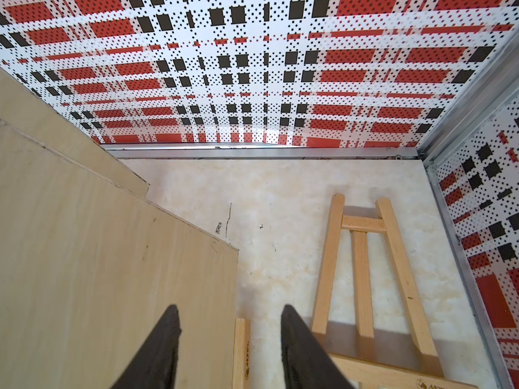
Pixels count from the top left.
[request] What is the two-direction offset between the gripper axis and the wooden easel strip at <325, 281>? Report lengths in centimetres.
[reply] Right 14.9 centimetres, down 18.6 centimetres.
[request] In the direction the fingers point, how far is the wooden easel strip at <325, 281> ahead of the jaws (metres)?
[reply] About 0.194 metres.
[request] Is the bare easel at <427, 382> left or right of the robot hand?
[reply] Right.
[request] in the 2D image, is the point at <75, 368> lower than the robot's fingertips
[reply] Yes.
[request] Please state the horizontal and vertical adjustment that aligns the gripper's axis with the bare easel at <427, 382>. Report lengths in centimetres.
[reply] Right 22.9 centimetres, down 21.6 centimetres.
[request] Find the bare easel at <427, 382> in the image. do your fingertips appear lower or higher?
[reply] Higher.
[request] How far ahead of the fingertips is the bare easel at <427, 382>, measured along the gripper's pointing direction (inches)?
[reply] About 3.3 inches.
